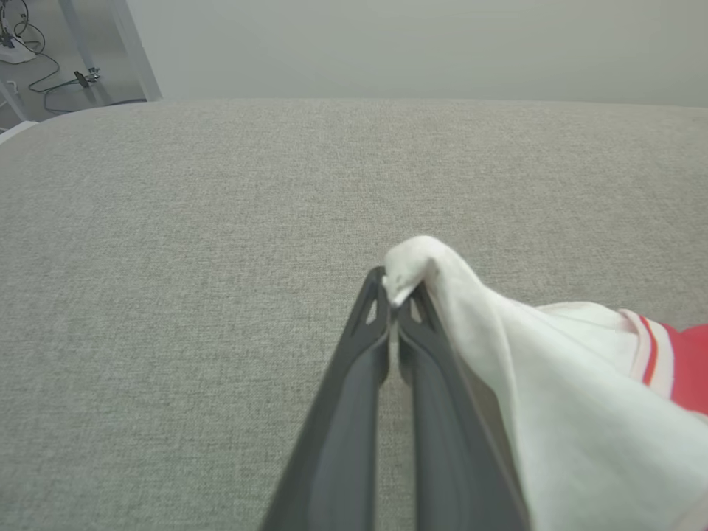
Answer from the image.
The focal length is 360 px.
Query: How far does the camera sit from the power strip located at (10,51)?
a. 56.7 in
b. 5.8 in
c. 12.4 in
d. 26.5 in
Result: a
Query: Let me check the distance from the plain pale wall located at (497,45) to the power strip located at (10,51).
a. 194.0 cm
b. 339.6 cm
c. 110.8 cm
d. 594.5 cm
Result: a
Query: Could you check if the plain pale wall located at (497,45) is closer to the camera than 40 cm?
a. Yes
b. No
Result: b
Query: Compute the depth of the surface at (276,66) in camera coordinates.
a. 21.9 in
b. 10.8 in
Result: a
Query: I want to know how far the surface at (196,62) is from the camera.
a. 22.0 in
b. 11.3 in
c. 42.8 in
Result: a
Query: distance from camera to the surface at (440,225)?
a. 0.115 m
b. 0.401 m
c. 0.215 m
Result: c
